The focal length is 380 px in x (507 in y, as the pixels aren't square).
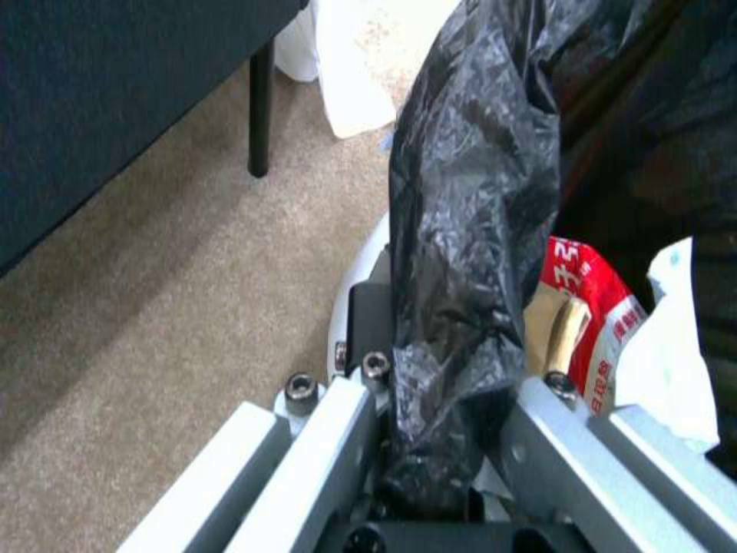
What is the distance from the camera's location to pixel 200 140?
0.480 m

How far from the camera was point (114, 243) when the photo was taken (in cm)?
41.0

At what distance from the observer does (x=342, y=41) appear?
0.550m

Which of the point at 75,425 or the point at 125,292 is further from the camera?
the point at 125,292

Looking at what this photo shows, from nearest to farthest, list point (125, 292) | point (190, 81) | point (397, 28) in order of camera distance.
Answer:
1. point (190, 81)
2. point (125, 292)
3. point (397, 28)

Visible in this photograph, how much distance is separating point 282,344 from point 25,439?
0.240 m

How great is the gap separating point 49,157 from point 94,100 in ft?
0.104

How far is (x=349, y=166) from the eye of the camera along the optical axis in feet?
1.753

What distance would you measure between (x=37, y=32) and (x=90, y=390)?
290mm

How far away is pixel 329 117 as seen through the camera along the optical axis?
53.0 centimetres

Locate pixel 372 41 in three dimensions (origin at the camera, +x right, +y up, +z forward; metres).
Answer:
(0.012, 0.304, 0.639)

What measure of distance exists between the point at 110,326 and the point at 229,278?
0.124 m

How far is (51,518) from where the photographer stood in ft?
1.068

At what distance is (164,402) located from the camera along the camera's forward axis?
0.379 meters

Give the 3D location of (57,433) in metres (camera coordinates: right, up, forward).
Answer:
(-0.288, -0.109, 0.345)

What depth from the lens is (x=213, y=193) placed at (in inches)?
18.21

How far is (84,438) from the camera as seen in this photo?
349mm

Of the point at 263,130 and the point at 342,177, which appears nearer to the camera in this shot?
the point at 263,130

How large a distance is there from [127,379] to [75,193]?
207 millimetres

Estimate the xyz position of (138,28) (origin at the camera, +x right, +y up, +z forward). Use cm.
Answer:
(-12.2, 10.1, 19.8)

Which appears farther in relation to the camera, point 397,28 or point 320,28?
point 397,28

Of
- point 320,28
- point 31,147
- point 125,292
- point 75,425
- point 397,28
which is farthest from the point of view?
point 397,28

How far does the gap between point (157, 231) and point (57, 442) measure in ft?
0.599
